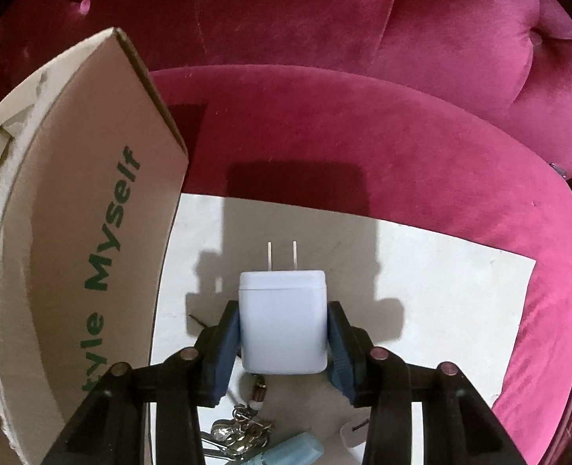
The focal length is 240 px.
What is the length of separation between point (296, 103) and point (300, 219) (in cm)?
10.4

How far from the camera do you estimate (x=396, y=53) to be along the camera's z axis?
6.72 inches

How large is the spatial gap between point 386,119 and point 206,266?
178 millimetres

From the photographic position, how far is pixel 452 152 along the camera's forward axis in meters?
0.166

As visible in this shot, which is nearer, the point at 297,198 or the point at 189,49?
the point at 297,198

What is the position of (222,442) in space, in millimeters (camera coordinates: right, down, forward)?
(-41, 134, 108)

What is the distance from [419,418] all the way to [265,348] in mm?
126

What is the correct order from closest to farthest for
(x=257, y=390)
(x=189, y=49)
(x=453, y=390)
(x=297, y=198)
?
(x=453, y=390) → (x=257, y=390) → (x=297, y=198) → (x=189, y=49)

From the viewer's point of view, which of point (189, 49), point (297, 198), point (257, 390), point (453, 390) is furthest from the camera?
point (189, 49)

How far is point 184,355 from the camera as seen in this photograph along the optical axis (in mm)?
70

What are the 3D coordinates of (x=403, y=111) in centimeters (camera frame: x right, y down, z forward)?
(10.4, -10.9, 17.9)

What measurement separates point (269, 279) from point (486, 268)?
153 millimetres

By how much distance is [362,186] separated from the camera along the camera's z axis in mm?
155

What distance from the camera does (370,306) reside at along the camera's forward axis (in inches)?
5.17

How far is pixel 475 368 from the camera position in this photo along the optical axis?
0.380 feet

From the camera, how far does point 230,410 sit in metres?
0.118

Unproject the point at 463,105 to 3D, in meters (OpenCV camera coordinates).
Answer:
(0.200, -0.148, 0.192)

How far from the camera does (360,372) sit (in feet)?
0.214

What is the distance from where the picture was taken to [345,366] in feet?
0.246

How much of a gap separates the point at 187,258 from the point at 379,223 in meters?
0.120

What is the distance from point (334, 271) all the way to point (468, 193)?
13.3 cm

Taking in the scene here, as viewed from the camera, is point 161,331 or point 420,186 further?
point 420,186

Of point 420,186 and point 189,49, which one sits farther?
point 189,49
